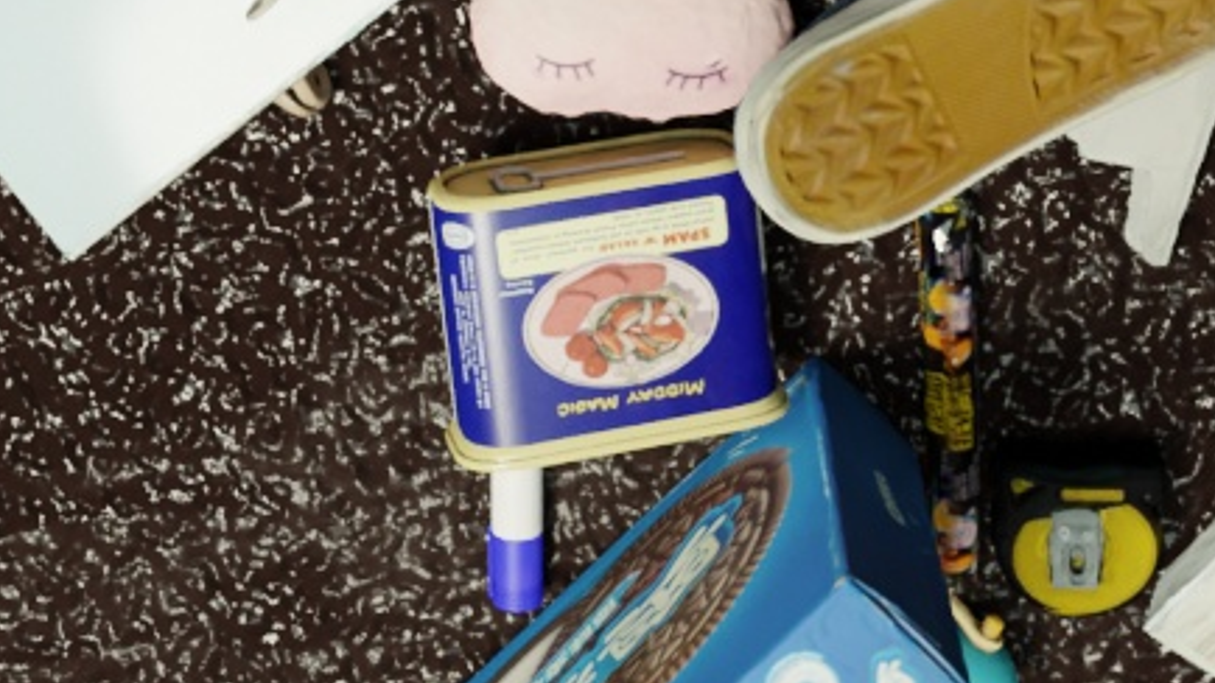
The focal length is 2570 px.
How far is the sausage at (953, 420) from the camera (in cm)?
89.6
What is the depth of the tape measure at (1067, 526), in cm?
89.6
